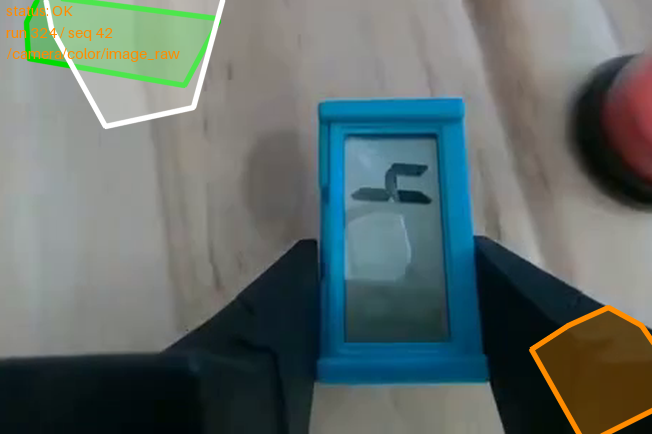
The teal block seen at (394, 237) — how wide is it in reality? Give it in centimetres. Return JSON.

{"answer_cm": 3.2}

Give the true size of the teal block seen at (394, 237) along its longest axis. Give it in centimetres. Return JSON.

{"answer_cm": 6.1}

